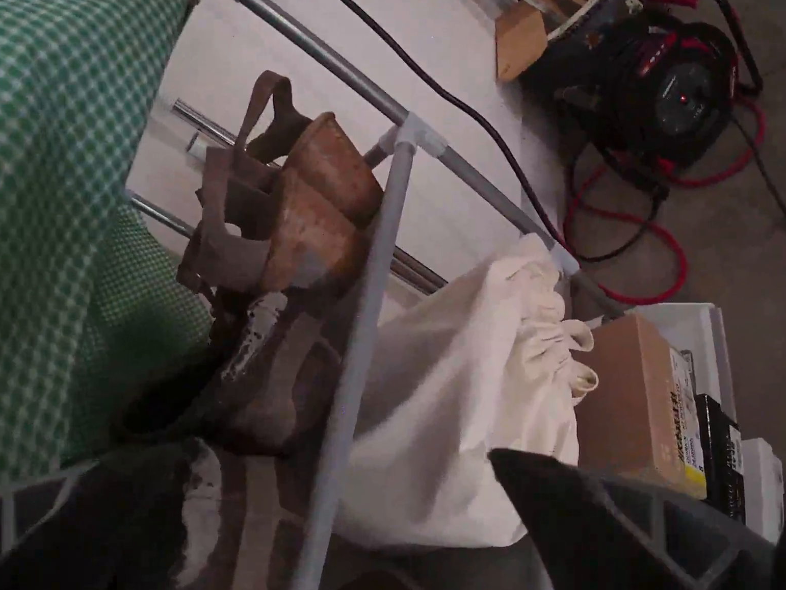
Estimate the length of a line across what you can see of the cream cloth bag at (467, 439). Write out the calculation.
Physical size ≈ 20.9 cm
Endpoints: (442, 545), (515, 244)
Size in pixels = √((515 - 442)² + (545 - 244)²) = 310 px
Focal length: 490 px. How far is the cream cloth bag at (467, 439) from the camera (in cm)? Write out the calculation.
Distance = focal length · physical size / size in pixels = 490 · 20.9 / 310 = 33.0 cm
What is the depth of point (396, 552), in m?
0.38
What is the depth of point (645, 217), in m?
0.99
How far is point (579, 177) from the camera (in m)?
1.22
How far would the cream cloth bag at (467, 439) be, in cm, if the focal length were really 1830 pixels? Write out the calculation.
Distance = focal length · physical size / size in pixels = 1830 · 20.9 / 310 = 123.4 cm
